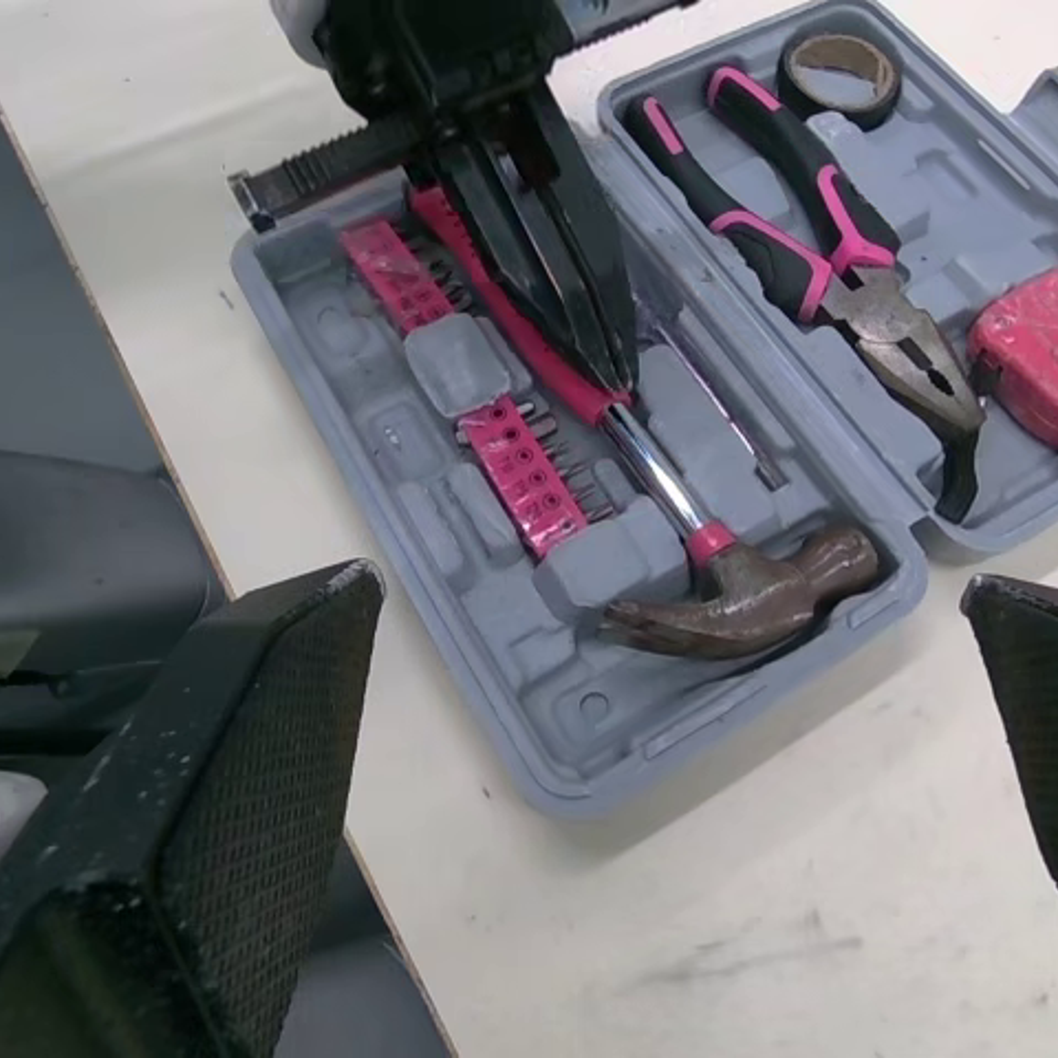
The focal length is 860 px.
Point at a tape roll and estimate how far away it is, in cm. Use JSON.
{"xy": [816, 60], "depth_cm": 30.8}
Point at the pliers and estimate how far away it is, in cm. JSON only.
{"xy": [849, 292], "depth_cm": 26.1}
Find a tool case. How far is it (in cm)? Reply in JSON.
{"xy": [981, 188], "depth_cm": 28.6}
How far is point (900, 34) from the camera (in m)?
0.303
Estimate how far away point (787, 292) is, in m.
0.261
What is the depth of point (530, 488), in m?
0.232
